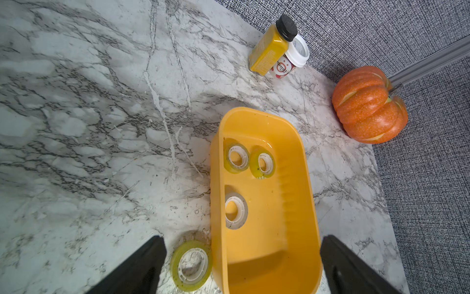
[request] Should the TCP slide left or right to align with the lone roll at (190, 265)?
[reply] left
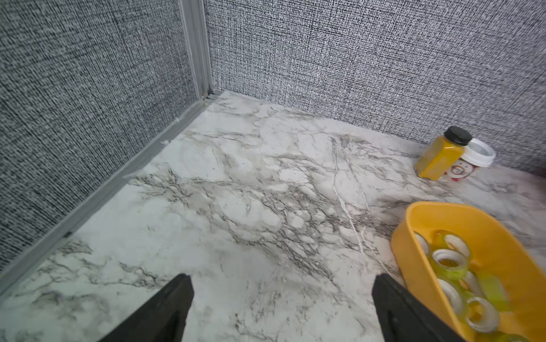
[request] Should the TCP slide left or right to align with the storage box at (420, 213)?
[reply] right
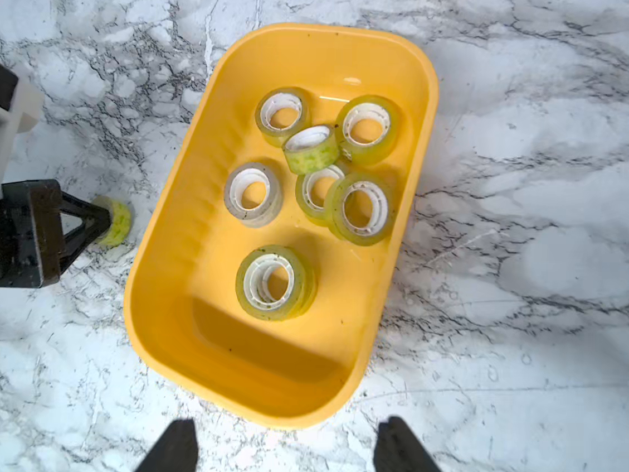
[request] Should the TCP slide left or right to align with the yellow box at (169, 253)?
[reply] left
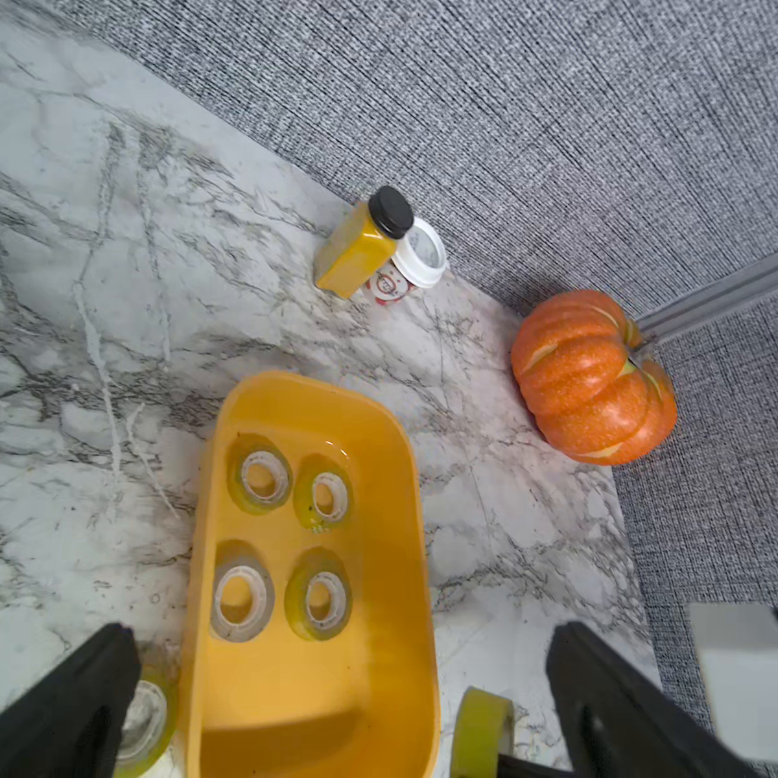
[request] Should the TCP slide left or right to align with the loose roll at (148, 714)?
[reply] left
